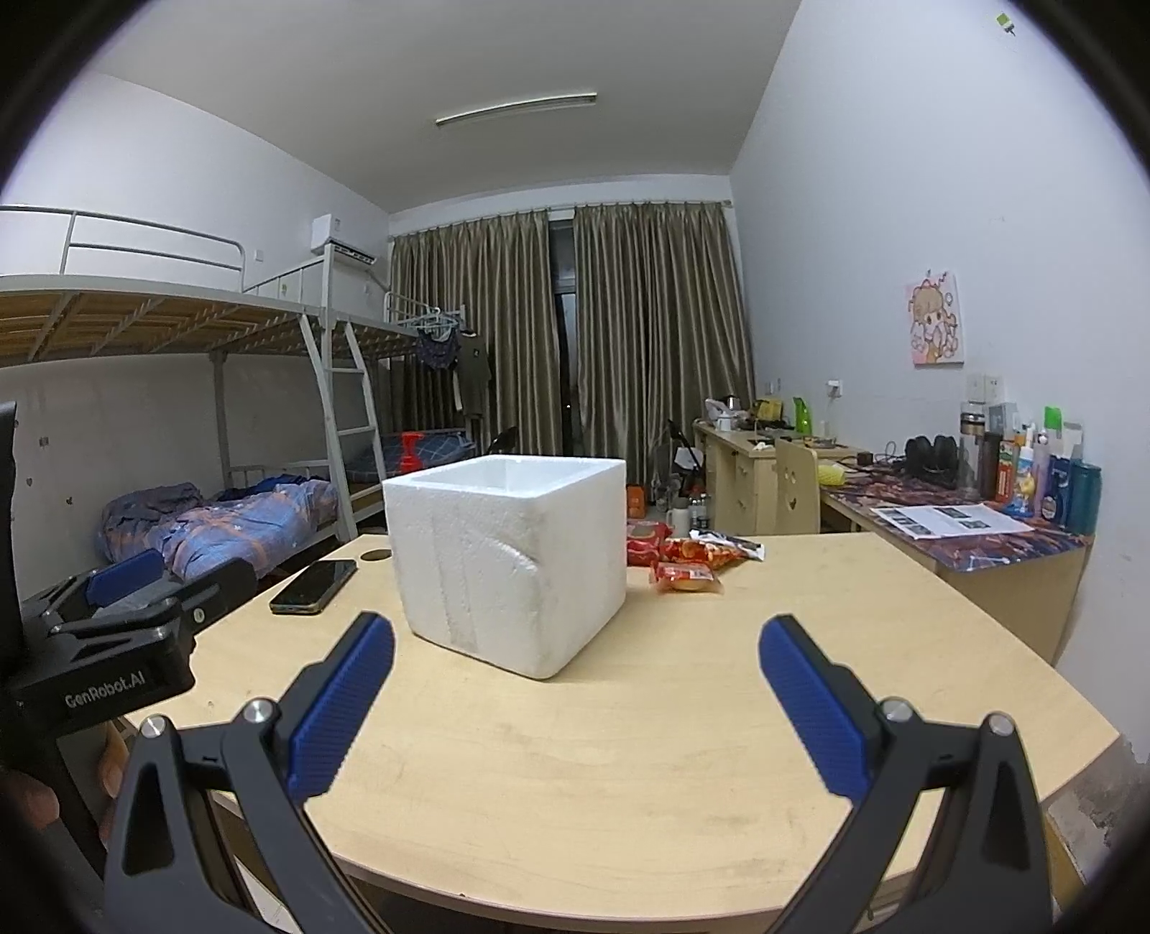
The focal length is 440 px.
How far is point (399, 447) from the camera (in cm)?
345.0
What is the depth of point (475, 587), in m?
0.346
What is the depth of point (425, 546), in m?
0.365
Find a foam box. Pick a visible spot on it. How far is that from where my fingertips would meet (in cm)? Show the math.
Where the fingertips would meet: at (578, 610), depth ≈ 12.9 cm
Foam box: at (510, 561), depth ≈ 32.2 cm
Forward = object depth - fingertip depth = 32.2 - 12.9 = 19.3 cm
Right of the fingertips ≈ -4.9 cm
Down from the fingertips ≈ 1.7 cm
Distance = √(forward² + right² + down²) = √(19.3² + (-4.9)² + 1.7²) = 20.0 cm
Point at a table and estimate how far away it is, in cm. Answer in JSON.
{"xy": [647, 754], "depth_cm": 25.2}
